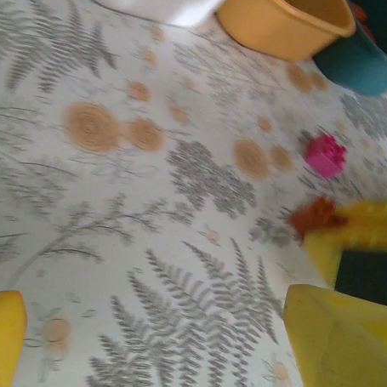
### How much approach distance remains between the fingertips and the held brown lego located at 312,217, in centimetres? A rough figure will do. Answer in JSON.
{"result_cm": 13}

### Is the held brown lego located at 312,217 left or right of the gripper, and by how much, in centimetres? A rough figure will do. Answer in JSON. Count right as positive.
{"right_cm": 11}

